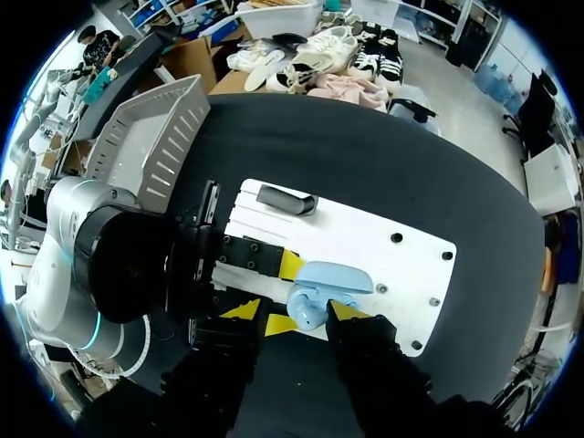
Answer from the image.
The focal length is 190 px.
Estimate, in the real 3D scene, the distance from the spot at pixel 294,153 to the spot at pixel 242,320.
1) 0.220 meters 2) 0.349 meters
1)
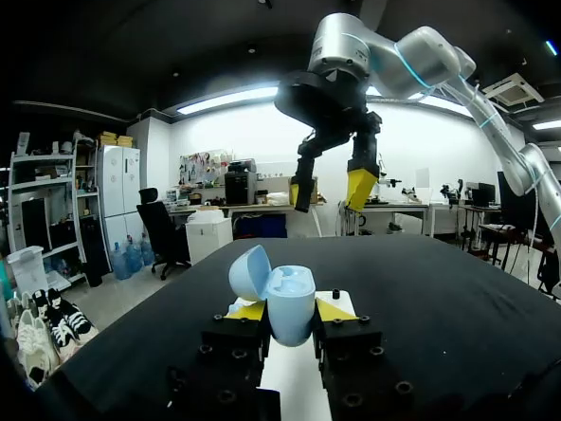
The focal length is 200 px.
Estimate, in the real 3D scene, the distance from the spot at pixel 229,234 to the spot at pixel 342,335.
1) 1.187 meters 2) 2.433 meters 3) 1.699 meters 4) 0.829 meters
2)
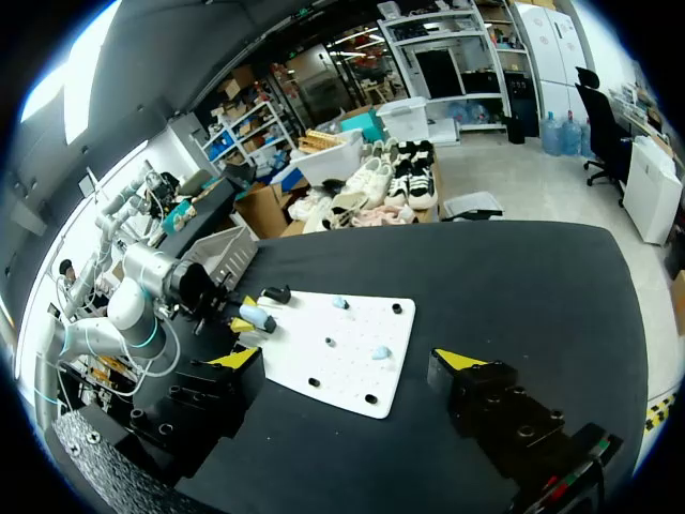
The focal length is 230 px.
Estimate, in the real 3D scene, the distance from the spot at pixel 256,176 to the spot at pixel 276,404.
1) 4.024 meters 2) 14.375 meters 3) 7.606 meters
1)
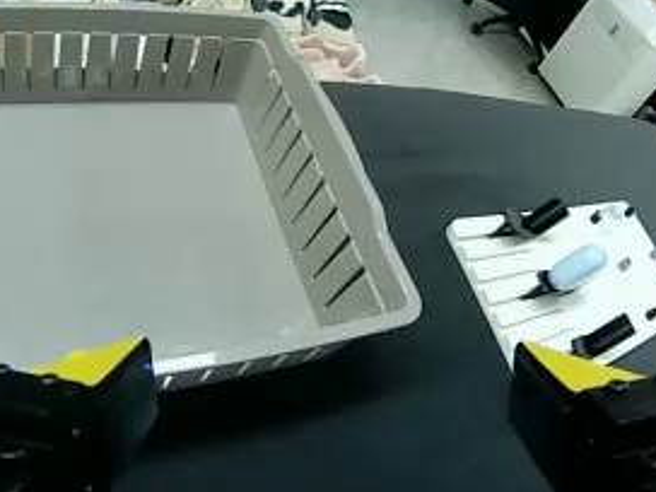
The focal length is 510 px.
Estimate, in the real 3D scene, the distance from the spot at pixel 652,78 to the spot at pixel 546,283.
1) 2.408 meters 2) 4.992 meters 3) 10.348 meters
1)
